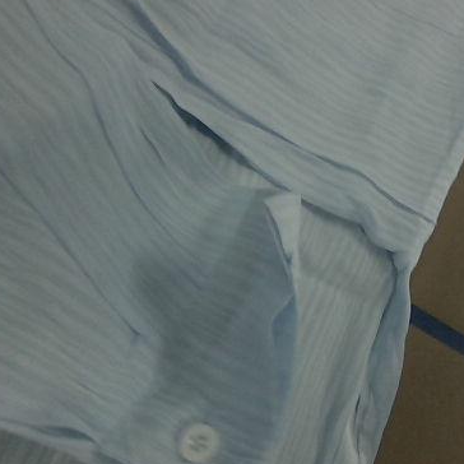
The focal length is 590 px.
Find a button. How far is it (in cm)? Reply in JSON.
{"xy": [199, 444], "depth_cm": 23.8}
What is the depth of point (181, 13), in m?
0.232
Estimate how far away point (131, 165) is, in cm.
22.2
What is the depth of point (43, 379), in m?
0.206
